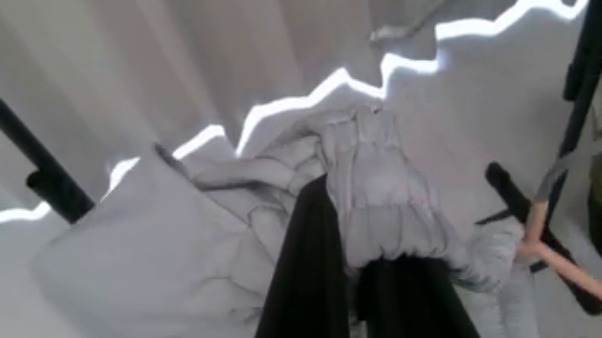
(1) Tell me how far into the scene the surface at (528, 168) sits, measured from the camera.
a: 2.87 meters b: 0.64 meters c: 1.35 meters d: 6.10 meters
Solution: c
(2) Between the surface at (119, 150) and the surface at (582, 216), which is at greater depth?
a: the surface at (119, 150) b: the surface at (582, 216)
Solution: a
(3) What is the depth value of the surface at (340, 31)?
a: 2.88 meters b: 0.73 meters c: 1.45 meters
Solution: c
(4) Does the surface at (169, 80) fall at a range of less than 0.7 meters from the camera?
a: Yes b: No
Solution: b
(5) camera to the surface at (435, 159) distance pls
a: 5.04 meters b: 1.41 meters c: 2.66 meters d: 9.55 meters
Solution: b
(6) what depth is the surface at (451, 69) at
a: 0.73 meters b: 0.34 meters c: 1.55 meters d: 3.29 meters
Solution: c
